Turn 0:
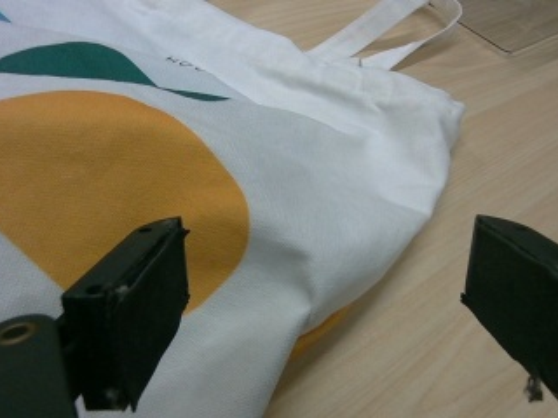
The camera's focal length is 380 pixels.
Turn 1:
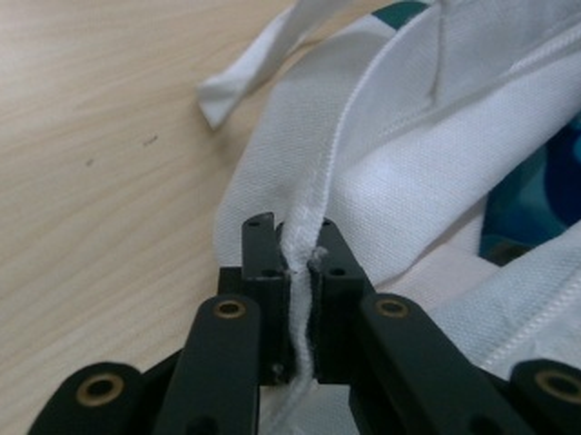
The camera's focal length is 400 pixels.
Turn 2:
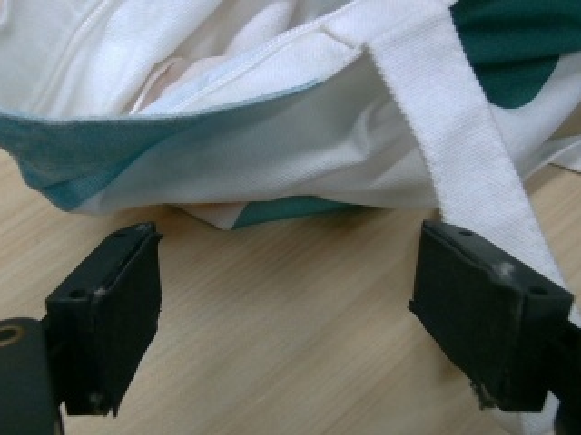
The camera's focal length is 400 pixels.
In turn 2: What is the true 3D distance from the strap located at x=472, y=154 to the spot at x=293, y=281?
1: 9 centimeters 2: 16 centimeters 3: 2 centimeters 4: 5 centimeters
1
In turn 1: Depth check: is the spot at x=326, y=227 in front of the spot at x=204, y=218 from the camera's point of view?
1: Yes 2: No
1
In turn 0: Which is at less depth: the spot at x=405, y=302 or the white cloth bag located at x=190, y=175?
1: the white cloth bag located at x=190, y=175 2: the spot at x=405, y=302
1
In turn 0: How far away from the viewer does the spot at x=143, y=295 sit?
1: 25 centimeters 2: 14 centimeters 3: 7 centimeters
3
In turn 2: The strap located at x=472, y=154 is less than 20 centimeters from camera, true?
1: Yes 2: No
1
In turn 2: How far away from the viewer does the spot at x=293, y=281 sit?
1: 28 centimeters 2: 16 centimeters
2
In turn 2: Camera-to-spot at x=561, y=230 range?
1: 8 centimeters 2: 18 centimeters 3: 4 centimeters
2
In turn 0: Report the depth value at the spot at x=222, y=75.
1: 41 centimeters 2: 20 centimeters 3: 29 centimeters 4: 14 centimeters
3
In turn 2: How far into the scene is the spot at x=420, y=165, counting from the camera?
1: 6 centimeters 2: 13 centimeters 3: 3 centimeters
2
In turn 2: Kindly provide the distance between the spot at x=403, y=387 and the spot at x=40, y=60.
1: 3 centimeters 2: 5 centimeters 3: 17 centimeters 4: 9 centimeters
3
